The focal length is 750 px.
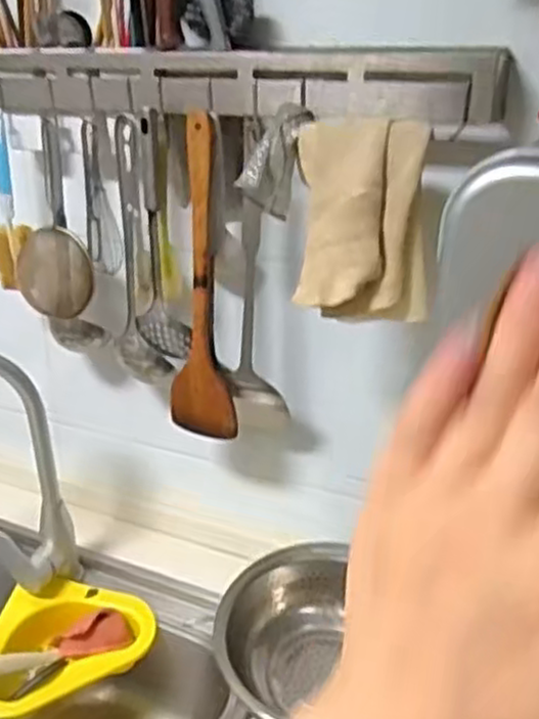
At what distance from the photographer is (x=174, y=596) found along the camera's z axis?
1.032 meters

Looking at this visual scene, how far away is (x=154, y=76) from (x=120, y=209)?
0.505 ft

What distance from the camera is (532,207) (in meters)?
0.199

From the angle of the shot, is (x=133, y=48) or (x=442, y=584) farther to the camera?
(x=133, y=48)

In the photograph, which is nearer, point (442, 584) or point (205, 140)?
point (442, 584)

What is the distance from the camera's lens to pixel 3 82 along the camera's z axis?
0.881 metres

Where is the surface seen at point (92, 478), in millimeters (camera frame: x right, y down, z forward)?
(-271, 181, 1123)

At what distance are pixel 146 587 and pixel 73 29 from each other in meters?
0.716

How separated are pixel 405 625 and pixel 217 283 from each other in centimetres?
68.8

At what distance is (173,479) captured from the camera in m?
1.116

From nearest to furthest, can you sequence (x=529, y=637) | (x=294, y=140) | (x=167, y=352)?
(x=529, y=637) → (x=294, y=140) → (x=167, y=352)

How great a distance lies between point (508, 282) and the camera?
20.4cm

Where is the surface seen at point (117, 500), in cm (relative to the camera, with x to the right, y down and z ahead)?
(-23.4, 21.6, 112.3)

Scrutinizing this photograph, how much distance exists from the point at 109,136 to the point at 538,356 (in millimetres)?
740

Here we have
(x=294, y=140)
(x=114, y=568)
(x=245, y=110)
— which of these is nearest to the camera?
(x=294, y=140)

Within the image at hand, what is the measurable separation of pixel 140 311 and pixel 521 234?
0.727 metres

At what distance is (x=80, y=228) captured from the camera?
35.94 inches

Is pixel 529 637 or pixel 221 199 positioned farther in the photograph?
pixel 221 199

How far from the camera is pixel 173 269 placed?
0.872 meters

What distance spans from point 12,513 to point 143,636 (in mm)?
547

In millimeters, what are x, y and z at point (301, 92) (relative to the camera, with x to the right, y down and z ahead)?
(30, -260, 745)

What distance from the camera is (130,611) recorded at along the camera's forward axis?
956 mm

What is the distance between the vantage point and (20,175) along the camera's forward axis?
3.051ft
